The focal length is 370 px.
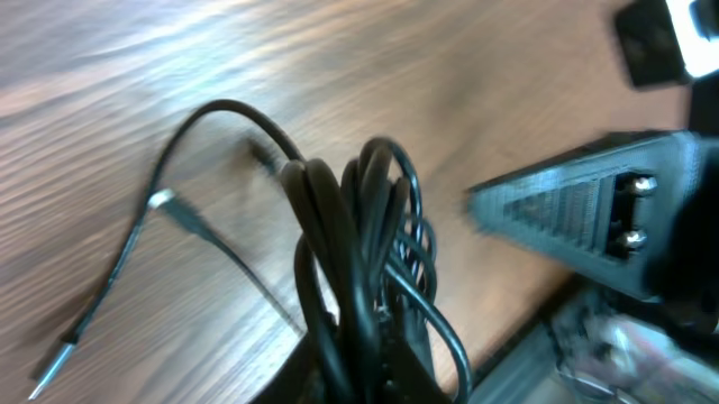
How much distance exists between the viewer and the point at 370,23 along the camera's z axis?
260 millimetres

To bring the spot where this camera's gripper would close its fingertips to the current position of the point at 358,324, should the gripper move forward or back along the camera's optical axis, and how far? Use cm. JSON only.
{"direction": "back", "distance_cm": 2.5}

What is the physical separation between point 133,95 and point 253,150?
73 millimetres

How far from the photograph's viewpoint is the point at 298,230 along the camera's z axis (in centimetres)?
25.8

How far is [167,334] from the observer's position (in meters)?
0.231

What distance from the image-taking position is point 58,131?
0.195m

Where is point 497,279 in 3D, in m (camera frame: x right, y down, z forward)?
(0.129, 0.074, 0.346)

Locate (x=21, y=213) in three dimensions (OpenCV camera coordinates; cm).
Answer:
(-18.1, 0.6, 19.3)

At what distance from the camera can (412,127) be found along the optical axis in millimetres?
286

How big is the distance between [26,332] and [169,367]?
78 millimetres

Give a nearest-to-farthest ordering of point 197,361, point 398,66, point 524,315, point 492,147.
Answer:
1. point 197,361
2. point 398,66
3. point 492,147
4. point 524,315

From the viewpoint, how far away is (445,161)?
30.3 cm

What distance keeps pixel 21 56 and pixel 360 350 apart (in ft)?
0.757

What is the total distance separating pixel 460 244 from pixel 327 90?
173 mm

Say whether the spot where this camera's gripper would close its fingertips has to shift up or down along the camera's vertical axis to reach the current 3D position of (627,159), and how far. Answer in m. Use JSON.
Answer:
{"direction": "up", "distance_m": 0.050}

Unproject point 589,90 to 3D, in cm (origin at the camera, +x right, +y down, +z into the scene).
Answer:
(23.0, -11.3, 36.5)

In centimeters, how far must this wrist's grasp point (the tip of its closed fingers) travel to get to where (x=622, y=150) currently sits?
12.0

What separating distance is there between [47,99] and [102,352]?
0.148 metres

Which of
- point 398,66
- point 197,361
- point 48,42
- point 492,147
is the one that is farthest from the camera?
point 492,147

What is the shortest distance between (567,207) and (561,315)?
266 millimetres

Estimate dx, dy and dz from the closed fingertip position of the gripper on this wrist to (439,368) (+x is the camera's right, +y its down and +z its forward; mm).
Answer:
(73, 118, 236)

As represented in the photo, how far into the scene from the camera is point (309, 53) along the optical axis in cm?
24.5

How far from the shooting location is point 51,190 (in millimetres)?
197

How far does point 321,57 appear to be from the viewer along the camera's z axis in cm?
24.8

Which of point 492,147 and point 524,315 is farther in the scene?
point 524,315

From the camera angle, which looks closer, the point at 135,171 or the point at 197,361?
the point at 135,171

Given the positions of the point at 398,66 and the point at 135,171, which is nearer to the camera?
the point at 135,171
